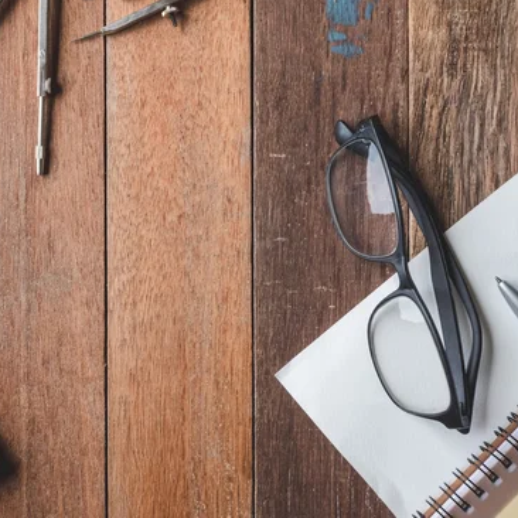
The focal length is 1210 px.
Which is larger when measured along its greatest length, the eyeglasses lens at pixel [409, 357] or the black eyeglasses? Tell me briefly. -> The black eyeglasses wins.
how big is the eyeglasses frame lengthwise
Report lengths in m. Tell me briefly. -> Best guess, 0.140 m.
